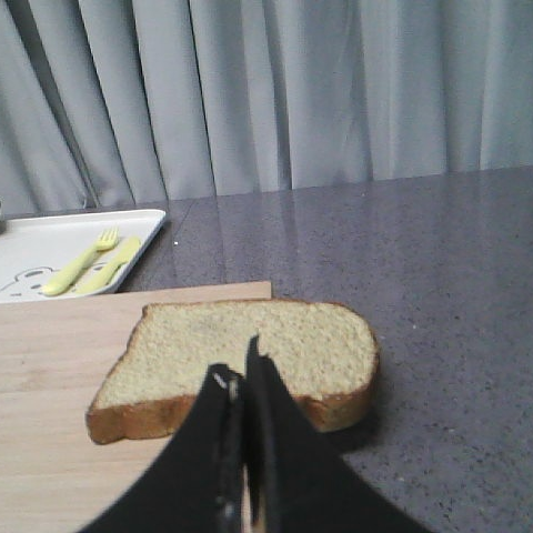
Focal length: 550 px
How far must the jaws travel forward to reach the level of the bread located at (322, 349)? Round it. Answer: 0.16 m
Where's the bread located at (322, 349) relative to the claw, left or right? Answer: Right
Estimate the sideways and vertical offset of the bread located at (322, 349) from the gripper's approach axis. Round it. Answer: Right 0.04 m, down 0.08 m
